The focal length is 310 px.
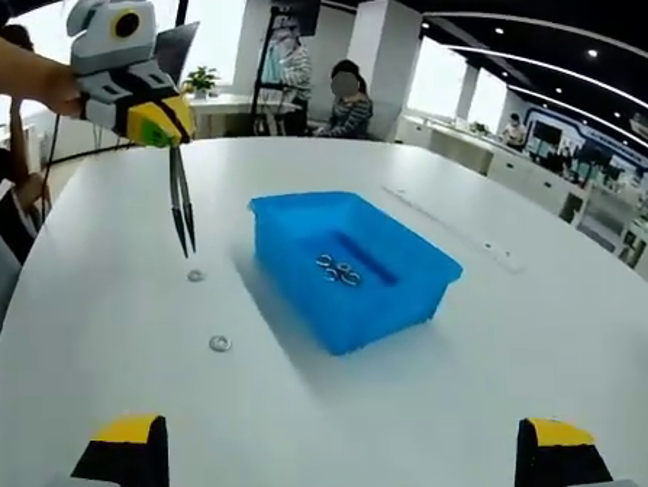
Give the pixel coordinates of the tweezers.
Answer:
(181, 205)

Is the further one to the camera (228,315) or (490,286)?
(490,286)

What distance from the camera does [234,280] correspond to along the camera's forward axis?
0.852ft

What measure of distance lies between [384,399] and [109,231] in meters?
0.347

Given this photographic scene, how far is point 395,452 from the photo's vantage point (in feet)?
0.452

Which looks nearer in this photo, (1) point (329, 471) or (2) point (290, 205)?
(1) point (329, 471)

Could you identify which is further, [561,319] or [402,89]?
[402,89]

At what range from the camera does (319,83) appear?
4213 millimetres

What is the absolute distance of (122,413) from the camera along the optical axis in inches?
5.13

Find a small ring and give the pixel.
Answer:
(221, 344)

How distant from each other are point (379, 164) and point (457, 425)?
66.3cm

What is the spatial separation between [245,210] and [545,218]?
0.766 meters

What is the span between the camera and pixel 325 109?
13.218 feet

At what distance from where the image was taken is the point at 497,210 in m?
0.602

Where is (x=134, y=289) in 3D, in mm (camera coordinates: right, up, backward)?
(-166, -34, -228)

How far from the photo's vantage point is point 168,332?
0.194m

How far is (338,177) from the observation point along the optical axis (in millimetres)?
575

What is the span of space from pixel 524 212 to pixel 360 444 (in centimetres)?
74.0

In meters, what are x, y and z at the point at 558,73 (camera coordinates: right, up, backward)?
(3.966, 3.222, -3.574)
